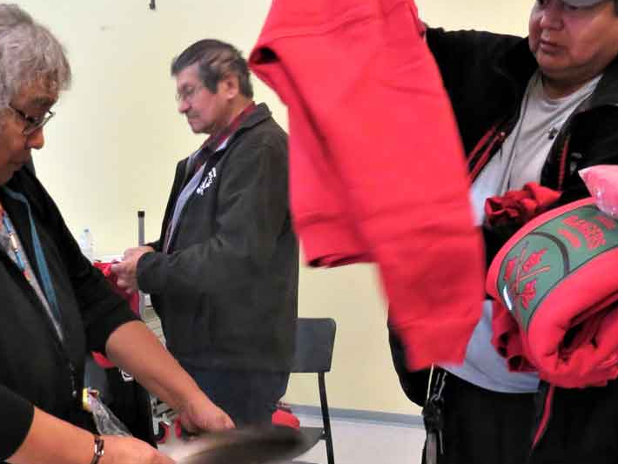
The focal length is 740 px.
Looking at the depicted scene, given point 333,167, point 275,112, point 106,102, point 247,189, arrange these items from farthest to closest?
point 106,102
point 275,112
point 247,189
point 333,167

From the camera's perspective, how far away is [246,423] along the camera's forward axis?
1.97 meters

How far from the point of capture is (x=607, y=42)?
117 cm

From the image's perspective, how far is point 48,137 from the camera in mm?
4350

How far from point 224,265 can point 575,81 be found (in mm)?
1102

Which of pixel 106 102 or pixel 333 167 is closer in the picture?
pixel 333 167

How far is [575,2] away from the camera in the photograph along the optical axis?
1.13 metres

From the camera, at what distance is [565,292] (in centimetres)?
77

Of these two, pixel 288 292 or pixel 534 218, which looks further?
pixel 288 292

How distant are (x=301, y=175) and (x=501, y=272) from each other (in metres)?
0.27

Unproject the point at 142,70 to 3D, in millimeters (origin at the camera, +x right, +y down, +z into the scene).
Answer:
(-909, -881, 4053)

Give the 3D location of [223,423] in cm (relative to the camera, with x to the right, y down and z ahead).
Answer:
(-17, 38, 152)

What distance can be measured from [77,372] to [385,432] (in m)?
2.55

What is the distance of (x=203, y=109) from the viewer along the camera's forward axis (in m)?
2.18

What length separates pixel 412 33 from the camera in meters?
0.82

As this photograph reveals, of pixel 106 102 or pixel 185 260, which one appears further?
pixel 106 102

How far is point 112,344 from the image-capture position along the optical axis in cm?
147

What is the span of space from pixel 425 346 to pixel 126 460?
62 centimetres

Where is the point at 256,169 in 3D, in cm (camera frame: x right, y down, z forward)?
(-14, -17, 203)

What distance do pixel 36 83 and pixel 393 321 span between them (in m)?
0.71

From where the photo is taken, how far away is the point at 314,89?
0.77 m

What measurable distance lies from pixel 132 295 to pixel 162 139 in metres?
1.58

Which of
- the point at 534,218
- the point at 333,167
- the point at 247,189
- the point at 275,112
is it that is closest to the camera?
the point at 333,167
